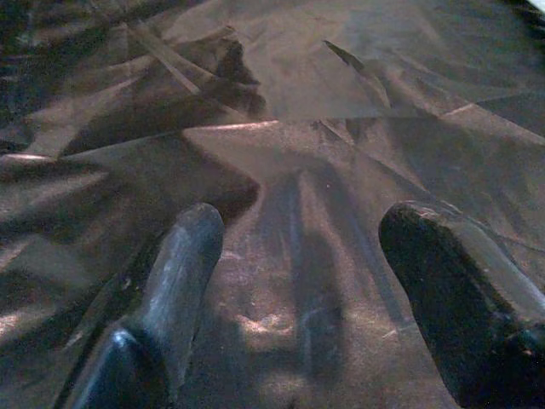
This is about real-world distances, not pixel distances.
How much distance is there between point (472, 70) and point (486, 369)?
22.5 cm

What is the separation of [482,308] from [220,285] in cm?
9.0

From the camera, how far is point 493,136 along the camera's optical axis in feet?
0.622

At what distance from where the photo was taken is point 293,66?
221 millimetres

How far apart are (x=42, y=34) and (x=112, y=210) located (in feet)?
0.520

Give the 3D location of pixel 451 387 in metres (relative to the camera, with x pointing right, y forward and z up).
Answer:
(0.035, 0.070, -0.037)

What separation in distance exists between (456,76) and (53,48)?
0.831ft

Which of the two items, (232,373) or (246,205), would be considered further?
(246,205)

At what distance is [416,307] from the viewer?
0.084 meters

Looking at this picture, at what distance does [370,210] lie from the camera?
6.42 inches

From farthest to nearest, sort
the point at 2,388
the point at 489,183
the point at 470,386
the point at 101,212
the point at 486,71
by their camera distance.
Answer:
the point at 486,71
the point at 489,183
the point at 101,212
the point at 2,388
the point at 470,386

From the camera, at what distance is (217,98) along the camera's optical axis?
7.66 inches

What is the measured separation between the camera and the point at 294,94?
0.675ft

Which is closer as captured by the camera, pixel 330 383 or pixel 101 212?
pixel 330 383

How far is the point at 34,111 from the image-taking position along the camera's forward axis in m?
0.175

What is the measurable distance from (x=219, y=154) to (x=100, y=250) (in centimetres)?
6.7

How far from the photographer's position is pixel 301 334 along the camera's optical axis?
12.6 cm

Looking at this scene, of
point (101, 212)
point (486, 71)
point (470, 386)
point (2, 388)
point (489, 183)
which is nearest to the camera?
point (470, 386)

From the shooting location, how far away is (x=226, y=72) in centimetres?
20.9

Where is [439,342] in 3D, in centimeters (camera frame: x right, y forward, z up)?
(3.4, 7.4, -3.0)

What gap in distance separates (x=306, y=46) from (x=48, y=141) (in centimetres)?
16.5

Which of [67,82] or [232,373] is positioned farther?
[67,82]

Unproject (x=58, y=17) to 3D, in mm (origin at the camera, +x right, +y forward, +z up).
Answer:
(-150, 236, 126)
